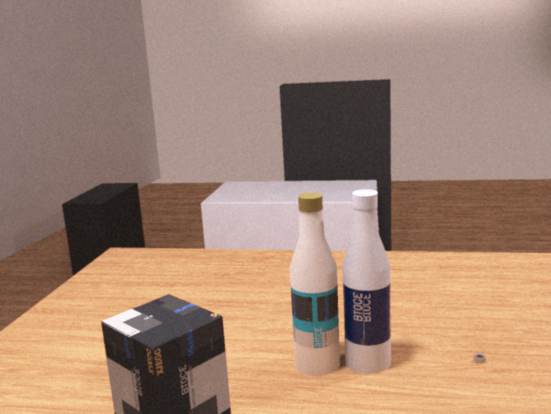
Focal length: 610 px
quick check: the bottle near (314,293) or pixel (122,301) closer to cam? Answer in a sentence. That's the bottle near (314,293).
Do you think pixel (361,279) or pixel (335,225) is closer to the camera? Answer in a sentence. Pixel (361,279) is nearer the lens.
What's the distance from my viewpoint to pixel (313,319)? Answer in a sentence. Its depth is about 75.7 centimeters.
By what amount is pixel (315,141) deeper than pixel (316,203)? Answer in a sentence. The gap is 178.0 centimeters.
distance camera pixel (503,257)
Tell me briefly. 113.7 centimeters, roughly.
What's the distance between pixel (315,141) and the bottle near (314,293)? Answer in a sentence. I'd say 180.9 centimeters.
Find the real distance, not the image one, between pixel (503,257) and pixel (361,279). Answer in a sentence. I'd say 50.8 centimeters.
